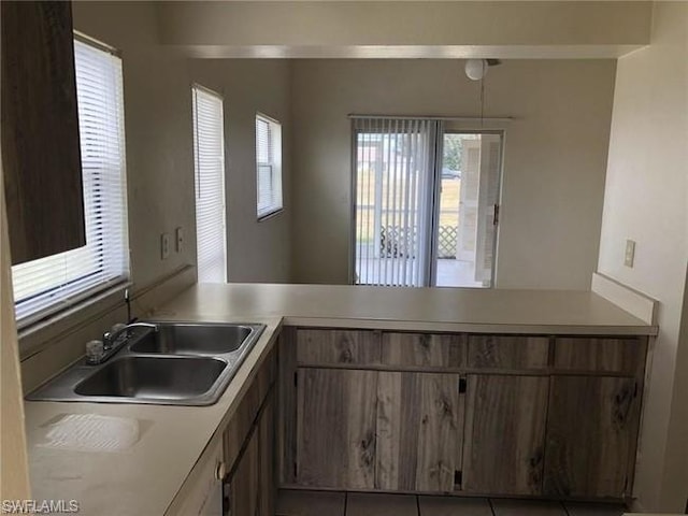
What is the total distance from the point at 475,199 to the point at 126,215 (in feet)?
16.3

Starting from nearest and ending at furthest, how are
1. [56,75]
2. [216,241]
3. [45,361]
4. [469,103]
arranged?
[56,75] < [45,361] < [216,241] < [469,103]

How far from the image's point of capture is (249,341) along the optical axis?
1.95 meters

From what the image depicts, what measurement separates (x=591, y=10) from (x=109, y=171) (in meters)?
2.04

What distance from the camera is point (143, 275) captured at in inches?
90.4

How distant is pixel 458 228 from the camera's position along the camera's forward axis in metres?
6.54

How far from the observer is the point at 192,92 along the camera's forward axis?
2.96 meters

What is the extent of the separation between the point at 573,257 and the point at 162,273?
5.14 meters

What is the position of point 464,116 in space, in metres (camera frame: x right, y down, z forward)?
(1.35, -1.58, 6.16)

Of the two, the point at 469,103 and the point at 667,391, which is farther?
the point at 469,103

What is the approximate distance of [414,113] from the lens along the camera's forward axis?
6199mm

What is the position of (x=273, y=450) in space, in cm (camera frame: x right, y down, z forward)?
(-29, 80, 230)

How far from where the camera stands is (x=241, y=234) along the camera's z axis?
4.14 metres

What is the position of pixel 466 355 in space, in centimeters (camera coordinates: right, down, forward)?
(52, 41, 235)

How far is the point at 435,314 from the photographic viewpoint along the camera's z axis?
94.5 inches

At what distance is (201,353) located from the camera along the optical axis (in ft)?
7.22

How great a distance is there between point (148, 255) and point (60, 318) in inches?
28.0

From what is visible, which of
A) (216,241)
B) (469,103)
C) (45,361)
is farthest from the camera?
(469,103)

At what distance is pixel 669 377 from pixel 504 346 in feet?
2.09

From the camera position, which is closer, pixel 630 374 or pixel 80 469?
pixel 80 469

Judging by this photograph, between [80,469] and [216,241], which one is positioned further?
[216,241]

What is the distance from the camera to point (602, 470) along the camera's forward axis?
7.97ft

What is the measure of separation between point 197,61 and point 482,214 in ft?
14.0
